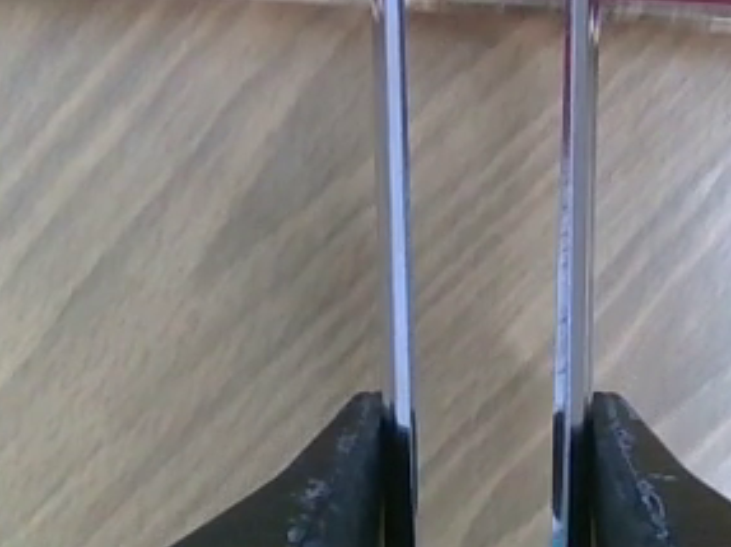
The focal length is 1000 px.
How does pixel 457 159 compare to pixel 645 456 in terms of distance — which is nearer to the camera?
pixel 645 456

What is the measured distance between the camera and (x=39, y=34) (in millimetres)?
202

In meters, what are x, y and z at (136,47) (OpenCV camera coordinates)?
(-0.043, -0.043, 0.198)

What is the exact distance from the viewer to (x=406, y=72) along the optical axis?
0.187 meters

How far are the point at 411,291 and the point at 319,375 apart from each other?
24 mm

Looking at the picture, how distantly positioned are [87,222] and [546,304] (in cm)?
9.0

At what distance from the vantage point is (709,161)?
6.92 inches

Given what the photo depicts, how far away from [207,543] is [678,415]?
0.361 feet

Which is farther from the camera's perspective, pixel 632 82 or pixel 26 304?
pixel 26 304

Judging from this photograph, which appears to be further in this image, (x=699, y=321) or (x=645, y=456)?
(x=699, y=321)

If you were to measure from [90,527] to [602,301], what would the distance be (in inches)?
4.27

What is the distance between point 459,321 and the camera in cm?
18.5

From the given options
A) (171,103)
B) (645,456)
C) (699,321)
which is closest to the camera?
(645,456)

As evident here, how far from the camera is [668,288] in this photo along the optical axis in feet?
0.581

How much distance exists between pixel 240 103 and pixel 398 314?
0.050 m

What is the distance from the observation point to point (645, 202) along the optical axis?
17.8cm

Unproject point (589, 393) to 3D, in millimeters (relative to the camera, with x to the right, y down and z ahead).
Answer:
(41, 22, 177)

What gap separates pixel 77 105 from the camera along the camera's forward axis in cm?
20.1

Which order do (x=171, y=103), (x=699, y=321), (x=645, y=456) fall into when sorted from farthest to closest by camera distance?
1. (x=171, y=103)
2. (x=699, y=321)
3. (x=645, y=456)

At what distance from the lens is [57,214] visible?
20.2 centimetres

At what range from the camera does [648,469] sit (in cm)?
10.9

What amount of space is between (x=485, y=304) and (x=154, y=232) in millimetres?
65

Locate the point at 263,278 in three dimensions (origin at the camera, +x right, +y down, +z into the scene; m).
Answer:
(-0.019, 0.001, 0.193)
